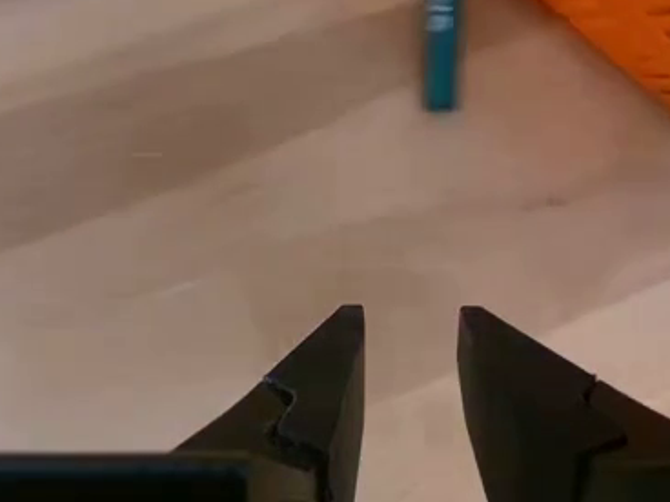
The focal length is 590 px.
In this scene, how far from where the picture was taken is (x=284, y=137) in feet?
0.456

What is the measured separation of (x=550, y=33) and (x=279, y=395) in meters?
0.124

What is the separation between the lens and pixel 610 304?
0.163 metres

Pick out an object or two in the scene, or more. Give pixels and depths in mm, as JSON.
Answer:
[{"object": "dark teal pen", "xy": [441, 6], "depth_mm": 139}]

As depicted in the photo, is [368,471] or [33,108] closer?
[33,108]

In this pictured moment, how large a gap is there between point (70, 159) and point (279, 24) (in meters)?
0.055

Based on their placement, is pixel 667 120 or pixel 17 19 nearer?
pixel 17 19

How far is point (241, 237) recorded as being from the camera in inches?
5.51

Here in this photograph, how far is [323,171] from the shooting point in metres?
0.142

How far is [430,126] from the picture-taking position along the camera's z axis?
0.145 meters

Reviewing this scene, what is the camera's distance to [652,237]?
163 mm

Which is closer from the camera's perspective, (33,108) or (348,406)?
(348,406)

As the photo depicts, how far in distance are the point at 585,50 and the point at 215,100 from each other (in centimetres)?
9.6

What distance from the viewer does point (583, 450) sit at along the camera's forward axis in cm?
6.0

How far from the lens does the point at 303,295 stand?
0.145 meters

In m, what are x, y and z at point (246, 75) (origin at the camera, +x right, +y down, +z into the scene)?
(-0.020, -0.040, 0.135)

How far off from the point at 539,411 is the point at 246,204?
0.288 ft

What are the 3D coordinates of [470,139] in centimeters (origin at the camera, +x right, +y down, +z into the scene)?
(3.5, -2.9, 14.8)
